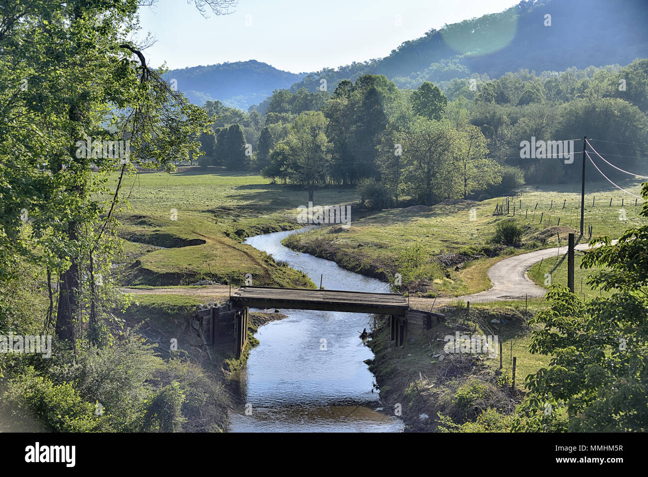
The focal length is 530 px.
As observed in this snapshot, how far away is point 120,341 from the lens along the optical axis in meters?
24.8

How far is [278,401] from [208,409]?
3.79 meters

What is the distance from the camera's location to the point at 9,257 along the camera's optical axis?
16016 millimetres

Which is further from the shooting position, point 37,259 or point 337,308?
point 337,308

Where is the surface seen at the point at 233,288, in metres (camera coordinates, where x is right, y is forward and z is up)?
(-6.53, 38.06, -3.58)

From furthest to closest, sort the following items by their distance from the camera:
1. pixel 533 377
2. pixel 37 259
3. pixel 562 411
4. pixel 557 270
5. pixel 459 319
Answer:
pixel 557 270
pixel 459 319
pixel 562 411
pixel 37 259
pixel 533 377

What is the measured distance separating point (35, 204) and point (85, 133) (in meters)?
3.46

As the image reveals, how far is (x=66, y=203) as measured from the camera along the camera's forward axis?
17594 mm

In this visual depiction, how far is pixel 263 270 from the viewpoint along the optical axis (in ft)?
151

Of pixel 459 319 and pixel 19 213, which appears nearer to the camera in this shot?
pixel 19 213

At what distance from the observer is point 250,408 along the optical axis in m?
26.1

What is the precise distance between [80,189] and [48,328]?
18.5ft

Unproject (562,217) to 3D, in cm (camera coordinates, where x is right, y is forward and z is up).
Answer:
(3009, 6650, 261)

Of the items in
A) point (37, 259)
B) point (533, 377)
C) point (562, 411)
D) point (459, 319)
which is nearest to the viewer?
point (533, 377)

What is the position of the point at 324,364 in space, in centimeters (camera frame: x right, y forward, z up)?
(4, 3153, -753)

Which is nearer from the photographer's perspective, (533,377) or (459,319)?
(533,377)

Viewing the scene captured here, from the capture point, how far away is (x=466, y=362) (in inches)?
1041

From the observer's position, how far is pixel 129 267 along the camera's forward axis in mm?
42188

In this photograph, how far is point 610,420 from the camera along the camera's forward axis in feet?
37.1

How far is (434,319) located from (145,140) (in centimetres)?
1881

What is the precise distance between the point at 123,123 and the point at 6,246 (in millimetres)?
7396

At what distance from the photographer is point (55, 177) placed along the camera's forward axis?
1722cm

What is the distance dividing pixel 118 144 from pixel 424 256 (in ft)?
85.5
